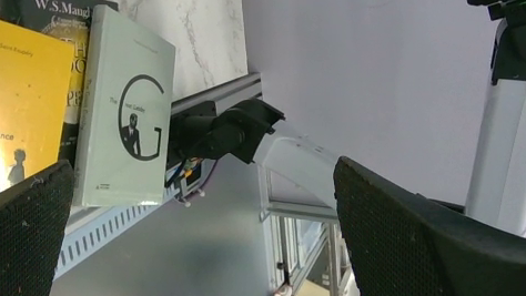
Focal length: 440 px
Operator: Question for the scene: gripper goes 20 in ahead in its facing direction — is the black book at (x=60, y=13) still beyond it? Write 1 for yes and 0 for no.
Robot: 0
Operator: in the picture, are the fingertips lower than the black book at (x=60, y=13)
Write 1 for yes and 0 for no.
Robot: 1.
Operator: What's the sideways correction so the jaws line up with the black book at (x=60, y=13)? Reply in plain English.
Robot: Close to 5.8 in left.
